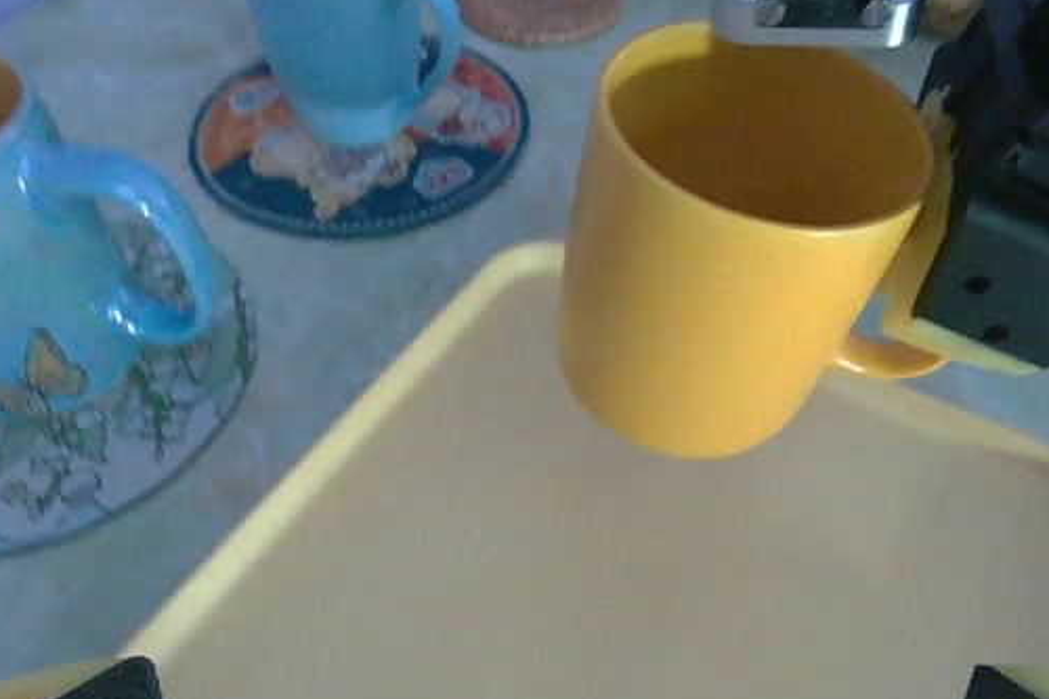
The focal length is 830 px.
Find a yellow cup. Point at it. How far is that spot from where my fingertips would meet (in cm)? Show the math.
Where the fingertips would meet: at (557, 652), depth ≈ 9.5 cm
Yellow cup: at (737, 250), depth ≈ 17.2 cm
Ahead = object depth − fingertip depth = 17.2 − 9.5 = 7.7 cm
Right of the fingertips ≈ 3.8 cm
Down from the fingertips ≈ -6.0 cm
Total distance = √(ahead² + right² + down²) = √(7.7² + 3.8² + (-6.0)²) = 10.5 cm
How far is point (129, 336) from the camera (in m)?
0.321
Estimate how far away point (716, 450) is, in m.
0.234
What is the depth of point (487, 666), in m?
0.270
